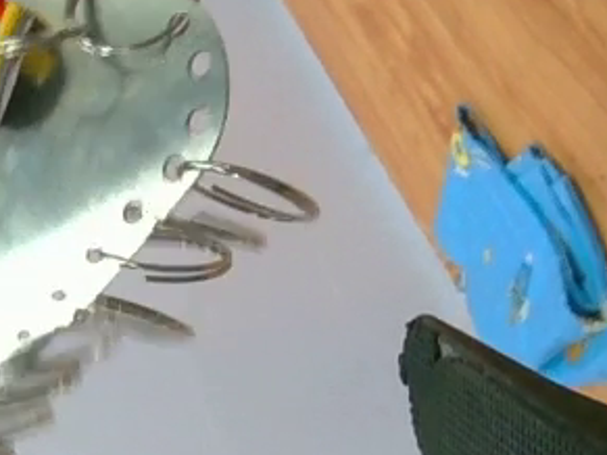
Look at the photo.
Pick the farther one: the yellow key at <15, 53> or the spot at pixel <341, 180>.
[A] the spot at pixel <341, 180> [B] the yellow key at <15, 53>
A
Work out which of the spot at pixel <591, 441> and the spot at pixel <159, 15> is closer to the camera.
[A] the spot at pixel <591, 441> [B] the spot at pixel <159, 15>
A
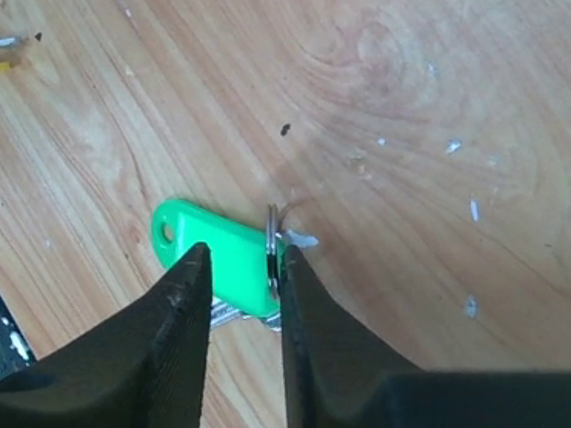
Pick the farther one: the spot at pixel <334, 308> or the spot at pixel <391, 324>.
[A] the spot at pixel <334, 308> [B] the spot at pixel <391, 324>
B
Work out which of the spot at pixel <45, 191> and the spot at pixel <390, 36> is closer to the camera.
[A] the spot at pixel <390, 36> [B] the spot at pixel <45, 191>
A
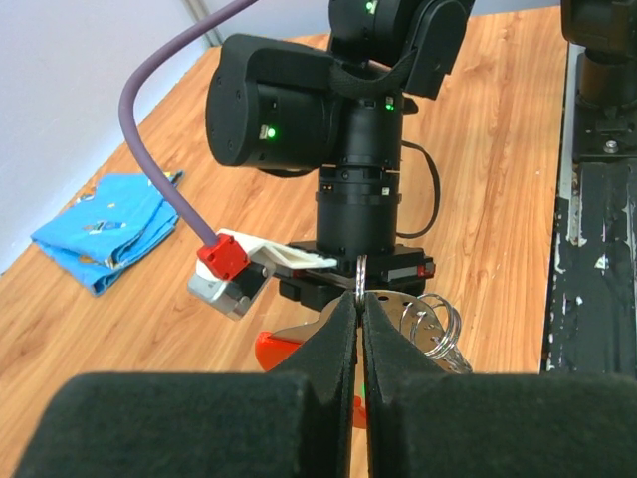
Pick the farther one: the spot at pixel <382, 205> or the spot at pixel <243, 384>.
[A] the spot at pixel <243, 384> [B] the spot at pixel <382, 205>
B
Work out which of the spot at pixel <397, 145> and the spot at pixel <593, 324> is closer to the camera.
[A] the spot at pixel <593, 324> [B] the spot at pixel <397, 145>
B
